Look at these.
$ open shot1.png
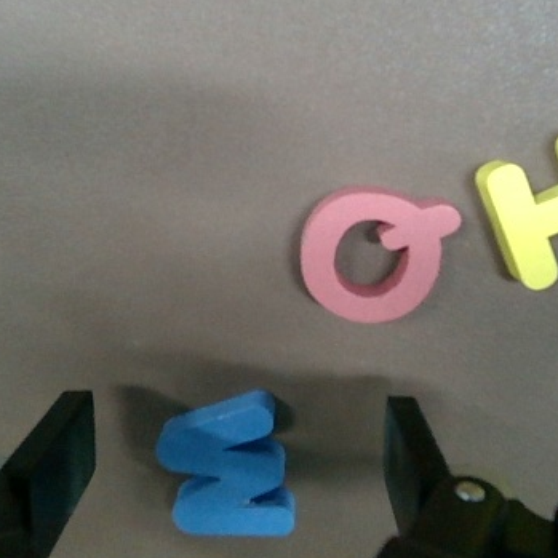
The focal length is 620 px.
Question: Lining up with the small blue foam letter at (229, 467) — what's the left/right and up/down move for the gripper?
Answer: left by 2 mm, down by 4 mm

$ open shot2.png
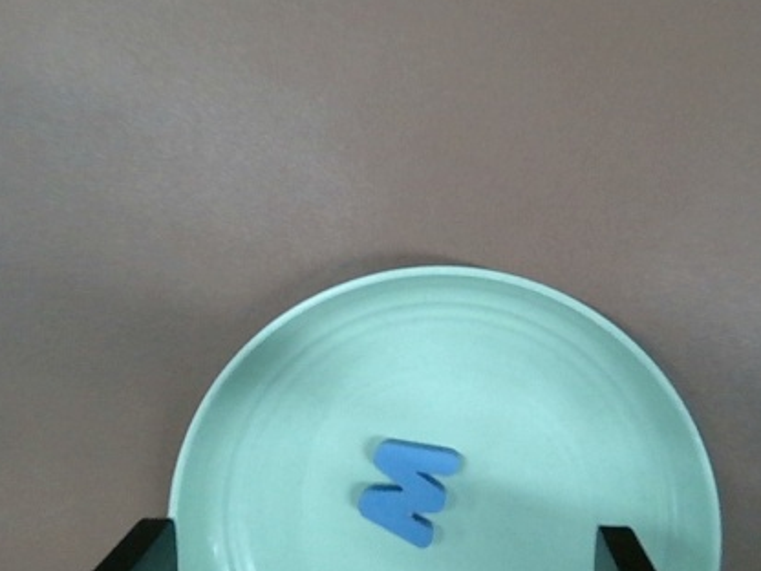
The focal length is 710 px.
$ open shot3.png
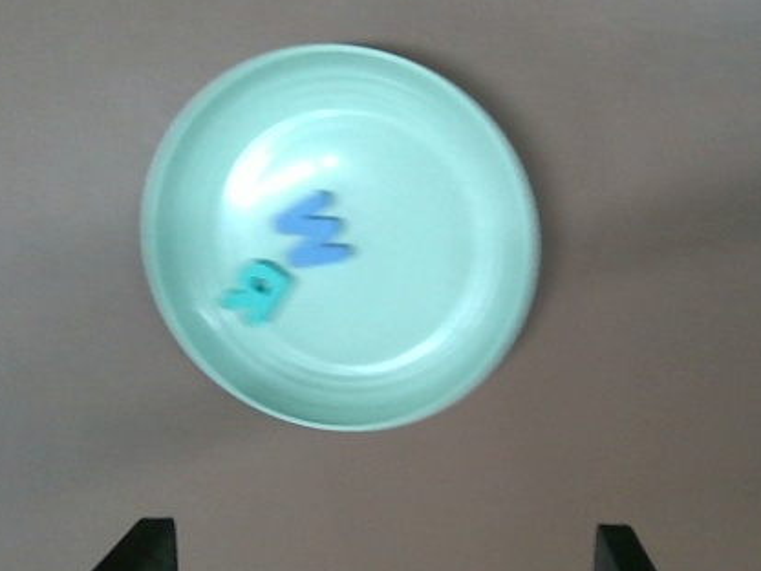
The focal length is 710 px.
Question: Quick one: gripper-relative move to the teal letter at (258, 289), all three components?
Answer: left by 84 mm, up by 43 mm, forward by 227 mm

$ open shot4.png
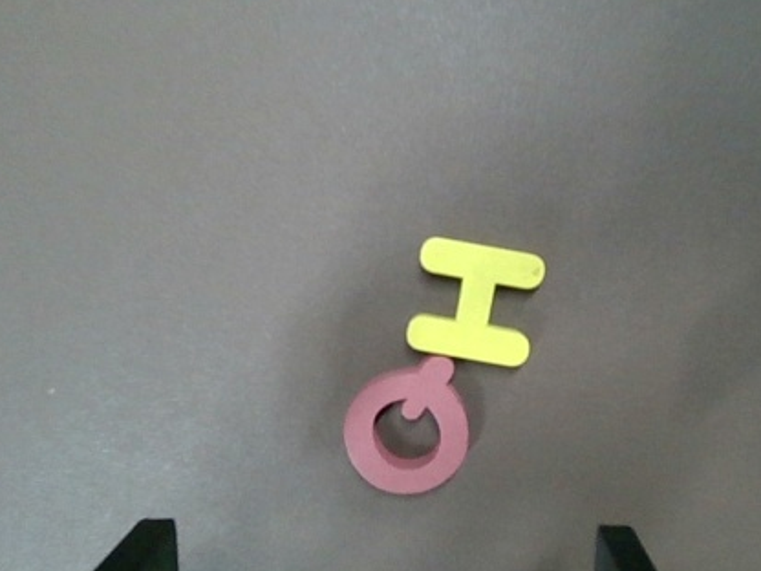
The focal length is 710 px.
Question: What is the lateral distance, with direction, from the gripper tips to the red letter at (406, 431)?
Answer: right by 4 mm

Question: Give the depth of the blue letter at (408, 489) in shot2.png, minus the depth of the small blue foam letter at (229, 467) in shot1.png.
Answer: 118 mm

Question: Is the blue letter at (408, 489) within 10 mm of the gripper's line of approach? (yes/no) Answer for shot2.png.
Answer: no

